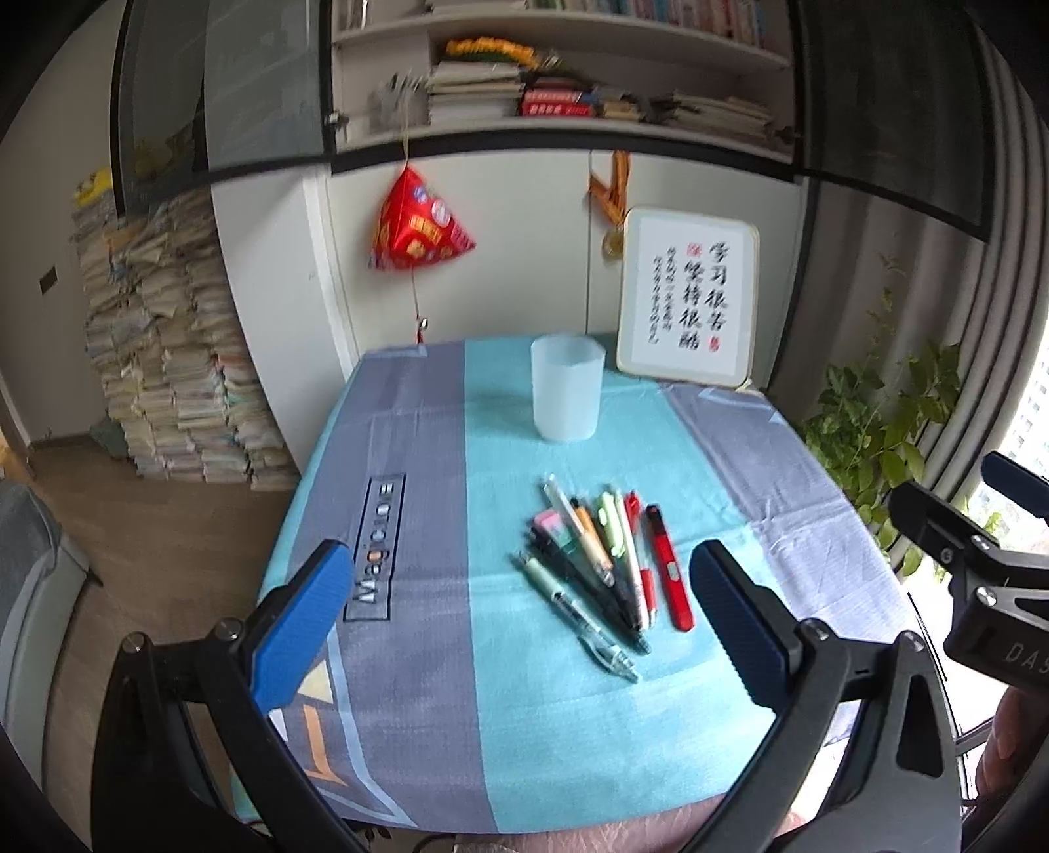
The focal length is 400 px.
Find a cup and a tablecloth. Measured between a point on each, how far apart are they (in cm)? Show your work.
Cup: pixel (566, 388), depth ~ 38.6 cm
Tablecloth: pixel (420, 709), depth ~ 21.1 cm
Difference across the image ~ 24.9 cm
Depth difference = 38.6 - 21.1 = 17.5 cm
Distance = sqrt(difference across the image**2 + depth difference**2) = sqrt(24.9**2 + 17.5**2) = 30.4 cm
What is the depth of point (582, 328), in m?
0.86
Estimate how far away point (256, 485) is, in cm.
108.4
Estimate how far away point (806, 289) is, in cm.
81.3
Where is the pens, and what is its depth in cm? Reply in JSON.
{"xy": [600, 565], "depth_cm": 28.8}
